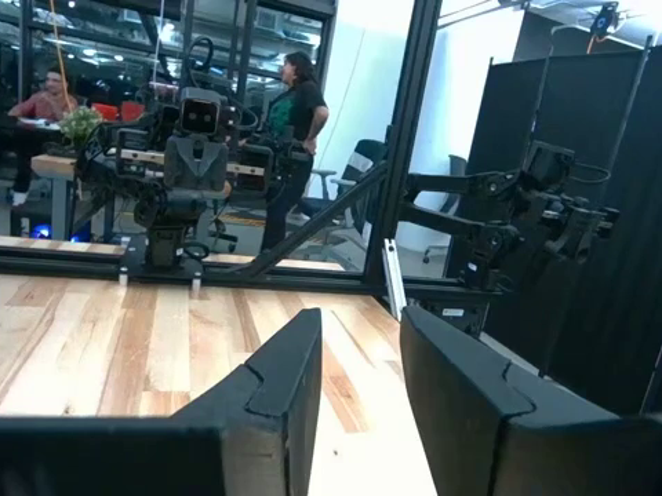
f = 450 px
Farther one, pixel (305, 393) or pixel (603, 156)? Answer in a sentence.
Looking at pixel (305, 393) and pixel (603, 156), the one further back is pixel (603, 156).
Pixel (367, 369) and pixel (493, 358): which of them is farther from the lens? Answer in a sentence.
Comparing pixel (493, 358) and pixel (367, 369), the more distant object is pixel (367, 369).
What distance separates pixel (493, 358) from pixel (578, 73), in cm? Answer in a sentence.
Taking depth into account, pixel (493, 358) and pixel (578, 73) are 274.4 centimetres apart.
Which is the more faraway one, pixel (578, 73) or pixel (408, 462)? Answer in a sentence.
Given pixel (578, 73) and pixel (408, 462), the farther one from the lens is pixel (578, 73).
How far is pixel (99, 335) from me, looking through this camera, in cm? Answer in a sentence.
Pixel (99, 335) appears at a camera distance of 52.7 centimetres.
Roughly how far is pixel (408, 462) from pixel (367, 369) in the actual scene, in cm? Answer in a sentence.
Pixel (408, 462) and pixel (367, 369) are 16.0 centimetres apart.
